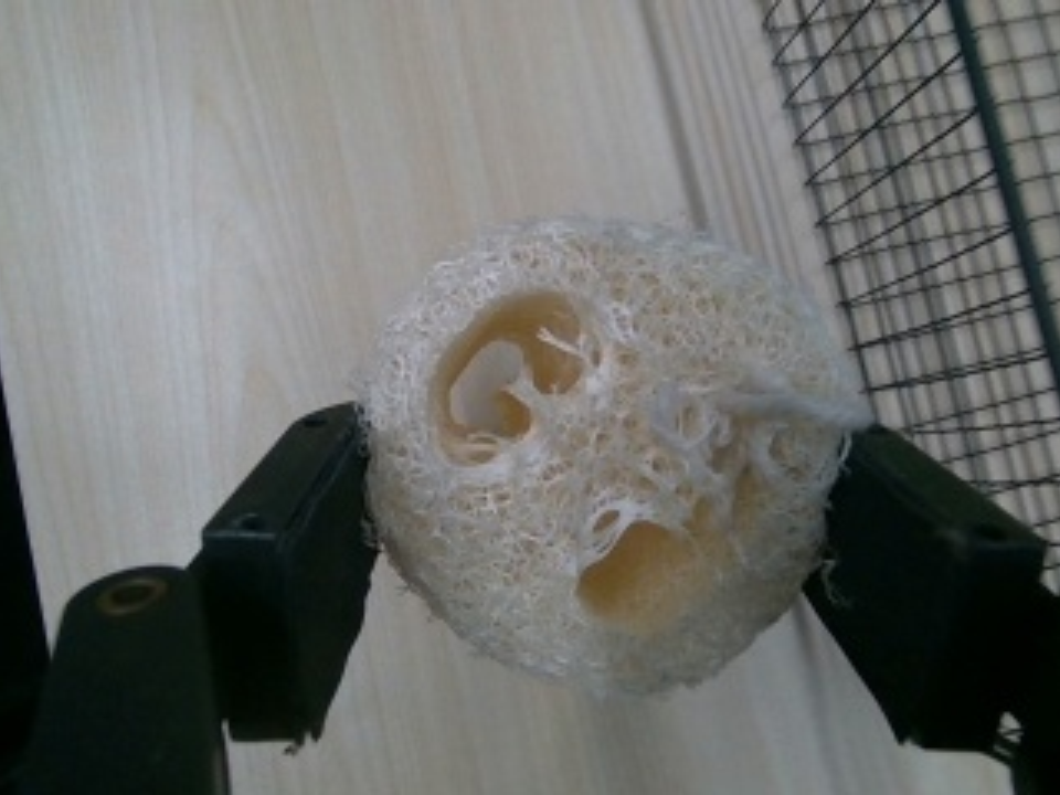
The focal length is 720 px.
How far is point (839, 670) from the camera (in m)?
0.210
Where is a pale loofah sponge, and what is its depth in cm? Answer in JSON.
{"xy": [614, 405], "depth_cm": 7.4}
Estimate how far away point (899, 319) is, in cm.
22.0
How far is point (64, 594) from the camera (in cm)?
19.6
